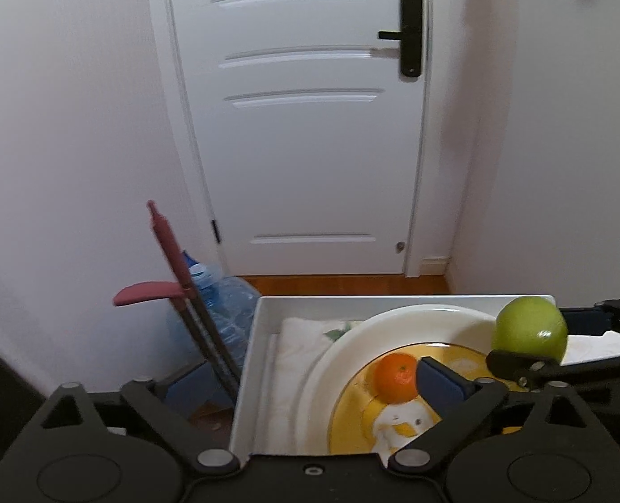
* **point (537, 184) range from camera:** 0.65 meters
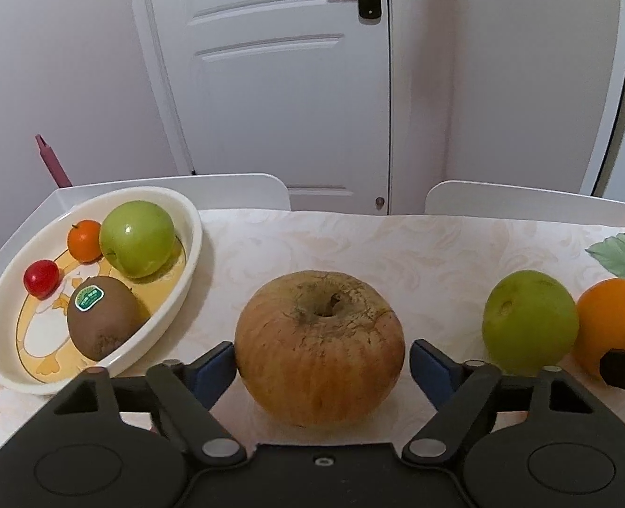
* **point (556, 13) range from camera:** 0.26 meters
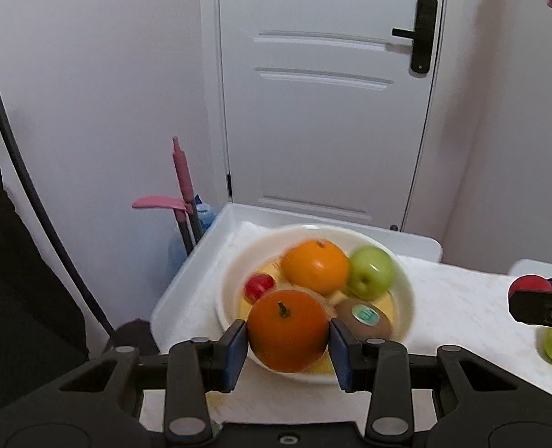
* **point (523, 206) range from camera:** 0.65 meters
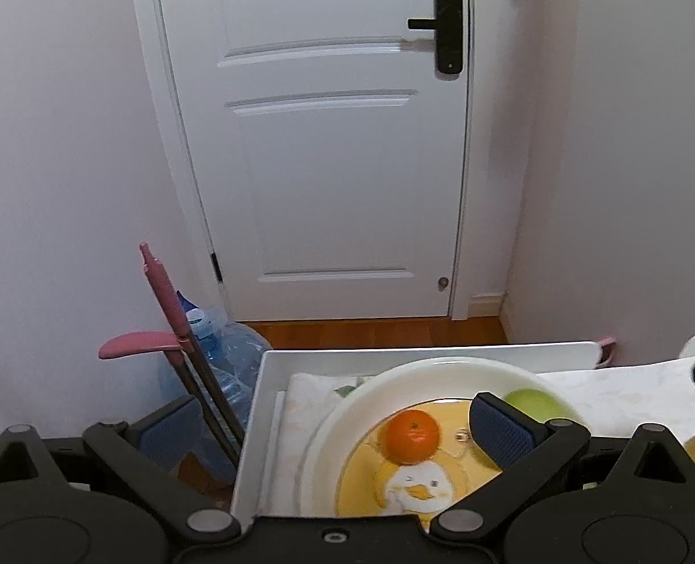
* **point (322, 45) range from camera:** 0.92 meters
